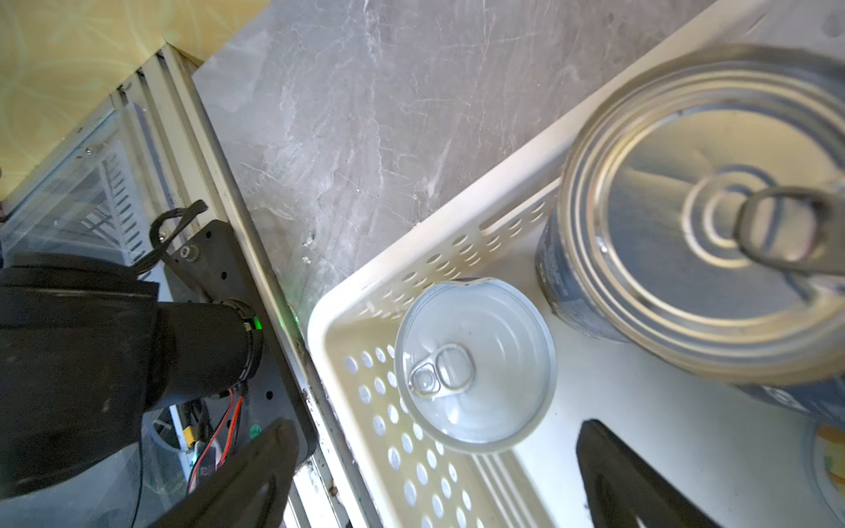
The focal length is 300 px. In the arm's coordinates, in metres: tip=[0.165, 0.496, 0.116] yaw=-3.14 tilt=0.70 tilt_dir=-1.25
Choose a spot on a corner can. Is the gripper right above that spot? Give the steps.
Corner can: at (475, 365)
Going straight down, the gripper lands at: (457, 402)
Gap right in the image ~ 0.009 m
Gap up in the image ~ 0.015 m
Image right, in the arm's axes = (cos(yaw), sin(yaw)) = (cos(-3.14), sin(-3.14)) = (-1.000, -0.002)
Image up, in the arm's axes = (-sin(yaw), cos(yaw)) = (0.002, -1.000)
Move = gap right * image right + gap up * image up = 0.009 * (-1.000, -0.002) + 0.015 * (0.002, -1.000) = (-0.009, -0.015) m
Target = tip + move = (0.165, 0.496) + (-0.009, -0.015) = (0.156, 0.481) m
Distance to move = sqrt((-0.009)**2 + (-0.015)**2) = 0.017 m
Lined up (within 0.02 m)? 0.017 < 0.02, so yes
